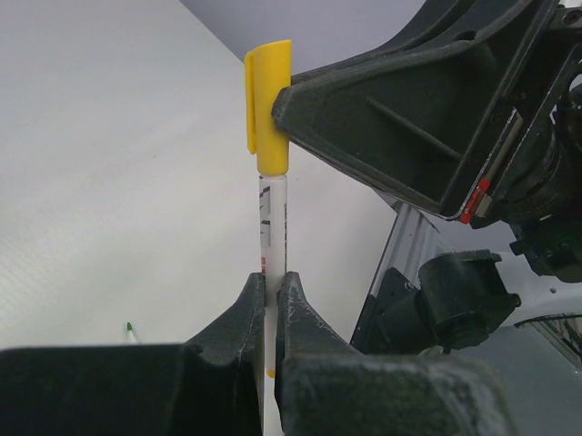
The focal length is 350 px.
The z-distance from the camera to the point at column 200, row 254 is 34.8 centimeters.
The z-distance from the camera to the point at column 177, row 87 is 46.2 centimeters.
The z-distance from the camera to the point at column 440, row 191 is 14.4 centimeters.
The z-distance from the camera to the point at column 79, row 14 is 42.8 centimeters.
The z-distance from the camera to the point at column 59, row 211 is 29.0 centimeters.
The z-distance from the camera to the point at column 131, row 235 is 31.6 centimeters.
